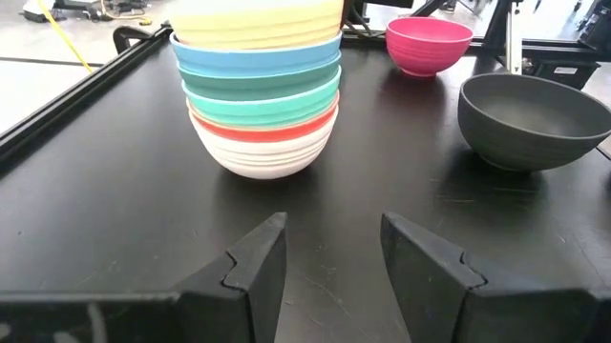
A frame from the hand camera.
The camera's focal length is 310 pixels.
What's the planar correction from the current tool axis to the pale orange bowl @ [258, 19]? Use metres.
Left 0.044 metres, up 0.083 metres
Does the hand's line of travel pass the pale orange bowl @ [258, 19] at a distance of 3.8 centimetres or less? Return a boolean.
False
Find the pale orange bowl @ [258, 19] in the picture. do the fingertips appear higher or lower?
Lower
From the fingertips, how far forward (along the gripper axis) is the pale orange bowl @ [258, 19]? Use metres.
0.130 metres
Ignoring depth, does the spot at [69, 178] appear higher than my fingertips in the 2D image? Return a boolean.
True
